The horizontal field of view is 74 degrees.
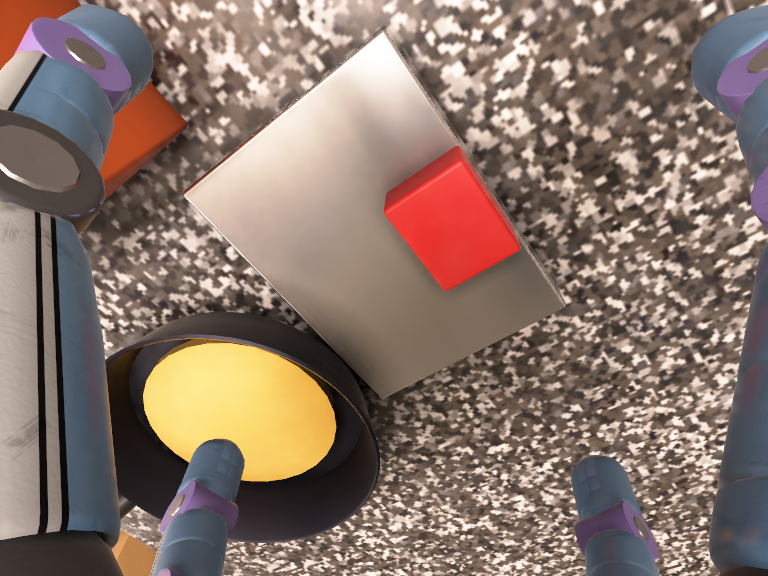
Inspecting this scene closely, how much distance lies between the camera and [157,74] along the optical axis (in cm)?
23.1

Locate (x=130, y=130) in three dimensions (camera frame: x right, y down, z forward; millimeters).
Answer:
(-100, -62, 202)

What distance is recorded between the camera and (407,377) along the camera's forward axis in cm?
29.5

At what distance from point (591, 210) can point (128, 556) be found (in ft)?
7.143

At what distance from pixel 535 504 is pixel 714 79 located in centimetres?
33.7

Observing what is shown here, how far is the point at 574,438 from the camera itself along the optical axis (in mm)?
340

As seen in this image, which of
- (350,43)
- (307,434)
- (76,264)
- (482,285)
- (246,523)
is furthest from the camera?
(246,523)

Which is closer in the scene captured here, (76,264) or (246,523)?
(76,264)

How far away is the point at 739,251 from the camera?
0.858 ft

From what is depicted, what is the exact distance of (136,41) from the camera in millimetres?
125

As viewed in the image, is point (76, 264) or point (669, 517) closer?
point (76, 264)

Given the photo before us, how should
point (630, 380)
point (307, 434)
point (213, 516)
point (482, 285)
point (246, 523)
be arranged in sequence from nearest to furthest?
point (213, 516) < point (482, 285) < point (630, 380) < point (307, 434) < point (246, 523)

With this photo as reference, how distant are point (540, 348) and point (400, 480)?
149 millimetres

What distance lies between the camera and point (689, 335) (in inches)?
11.45

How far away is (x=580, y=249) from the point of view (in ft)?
0.873

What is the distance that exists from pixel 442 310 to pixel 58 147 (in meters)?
0.208

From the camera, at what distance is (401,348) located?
0.933 ft

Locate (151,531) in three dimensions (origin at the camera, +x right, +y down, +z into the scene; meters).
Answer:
(-0.192, 0.201, 0.424)

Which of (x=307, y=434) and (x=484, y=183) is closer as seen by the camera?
(x=484, y=183)

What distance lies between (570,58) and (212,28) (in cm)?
15.4

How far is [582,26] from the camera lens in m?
0.212

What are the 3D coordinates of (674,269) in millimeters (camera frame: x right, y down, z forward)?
(152, -10, 269)

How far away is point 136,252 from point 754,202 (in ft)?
0.919
